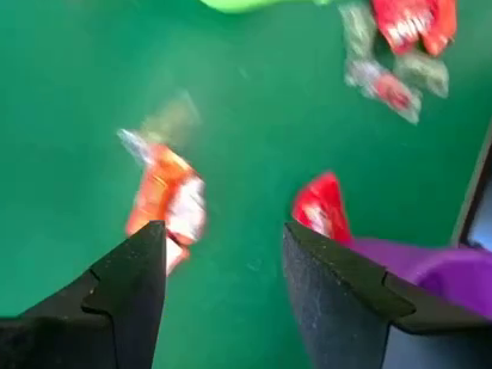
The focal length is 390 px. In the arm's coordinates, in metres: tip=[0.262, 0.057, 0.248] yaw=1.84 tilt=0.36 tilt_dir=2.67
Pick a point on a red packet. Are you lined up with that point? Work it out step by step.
Red packet: pixel (319, 203)
Spot straight below the gripper: (134, 169)
Offset right in the image: about 0.188 m
Offset up in the image: about -0.039 m
Image right, in the arm's axes = (cos(yaw), sin(yaw)) = (cos(1.84), sin(1.84)) = (-0.266, 0.964)
Image up, in the arm's axes = (-sin(yaw), cos(yaw)) = (-0.964, -0.266)
Move = offset right * image right + offset up * image up = 0.188 * (-0.266, 0.964) + (-0.039) * (-0.964, -0.266) = (-0.012, 0.192) m
New position = tip + move = (0.262, 0.057) + (-0.012, 0.192) = (0.250, 0.249) m
Distance to move = sqrt((-0.012)^2 + 0.192^2) = 0.192 m
Lined up (within 0.02 m)? 0.192 >= 0.02, so no
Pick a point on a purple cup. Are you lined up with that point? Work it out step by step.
Purple cup: pixel (465, 275)
Spot straight below the gripper: (134, 169)
Offset right in the image: about 0.291 m
Offset up in the image: about -0.098 m
Image right, in the arm's axes = (cos(yaw), sin(yaw)) = (cos(1.84), sin(1.84)) = (-0.266, 0.964)
Image up, in the arm's axes = (-sin(yaw), cos(yaw)) = (-0.964, -0.266)
Move = offset right * image right + offset up * image up = 0.291 * (-0.266, 0.964) + (-0.098) * (-0.964, -0.266) = (0.017, 0.307) m
New position = tip + move = (0.262, 0.057) + (0.017, 0.307) = (0.279, 0.364) m
Distance to move = sqrt(0.017^2 + 0.307^2) = 0.307 m
Lined up (within 0.02 m)? 0.307 >= 0.02, so no
